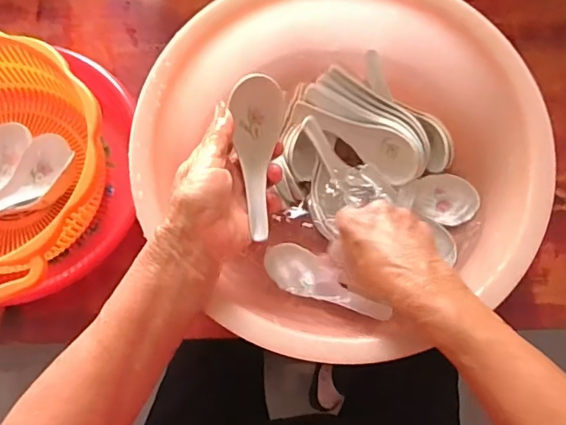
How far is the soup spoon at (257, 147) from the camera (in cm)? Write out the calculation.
Edge pixels: (256, 73), (256, 243)
Actual span across the view: about 13.4 cm
Apparent span = 243 - 73 = 170 px
Focal length: about 510 px
Depth = focal length * actual span / apparent span = 510 * 13.4 / 170 = 40.2 cm
